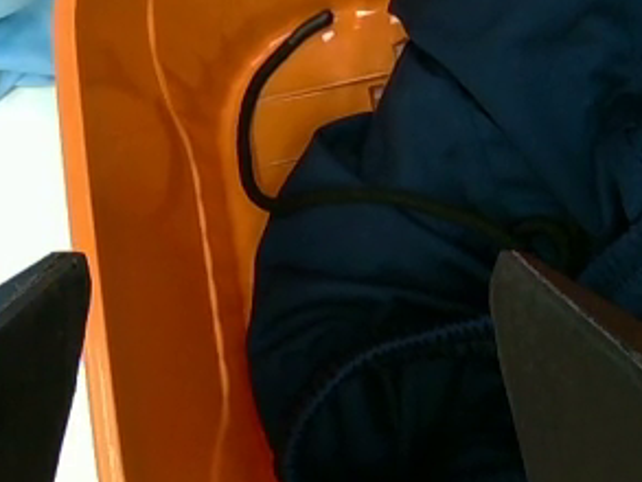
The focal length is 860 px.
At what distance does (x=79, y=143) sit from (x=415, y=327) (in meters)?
0.132

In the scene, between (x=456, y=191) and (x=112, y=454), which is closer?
(x=112, y=454)

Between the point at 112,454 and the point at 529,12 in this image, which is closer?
the point at 112,454

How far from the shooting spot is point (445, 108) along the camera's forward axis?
1.075ft

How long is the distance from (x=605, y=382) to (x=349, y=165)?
10.06 inches

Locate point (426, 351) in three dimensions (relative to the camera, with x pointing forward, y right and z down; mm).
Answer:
(313, 37, 39)

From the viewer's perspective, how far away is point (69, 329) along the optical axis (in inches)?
5.50

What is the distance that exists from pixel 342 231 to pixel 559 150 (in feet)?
0.293

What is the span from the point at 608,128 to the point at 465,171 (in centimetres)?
5.4

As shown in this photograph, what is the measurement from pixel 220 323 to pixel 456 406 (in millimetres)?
99

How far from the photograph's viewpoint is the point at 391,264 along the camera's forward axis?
34.0 centimetres

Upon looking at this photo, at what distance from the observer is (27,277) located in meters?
0.128

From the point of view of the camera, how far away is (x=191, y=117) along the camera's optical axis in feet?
1.188

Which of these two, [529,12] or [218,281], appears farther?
[218,281]

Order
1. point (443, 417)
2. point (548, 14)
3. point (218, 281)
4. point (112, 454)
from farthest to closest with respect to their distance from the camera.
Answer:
point (218, 281)
point (443, 417)
point (548, 14)
point (112, 454)

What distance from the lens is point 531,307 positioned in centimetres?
13.1

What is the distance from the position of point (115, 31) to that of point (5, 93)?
0.610ft

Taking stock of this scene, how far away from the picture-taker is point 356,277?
0.345 m

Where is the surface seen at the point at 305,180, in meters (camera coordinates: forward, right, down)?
(0.359, -0.007, -0.026)

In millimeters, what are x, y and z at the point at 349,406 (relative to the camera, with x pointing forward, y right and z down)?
(316, 10, 59)

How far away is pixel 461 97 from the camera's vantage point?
326 millimetres

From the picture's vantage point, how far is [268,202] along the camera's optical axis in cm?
37.1

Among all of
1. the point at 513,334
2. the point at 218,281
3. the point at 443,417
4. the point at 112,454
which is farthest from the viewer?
the point at 218,281
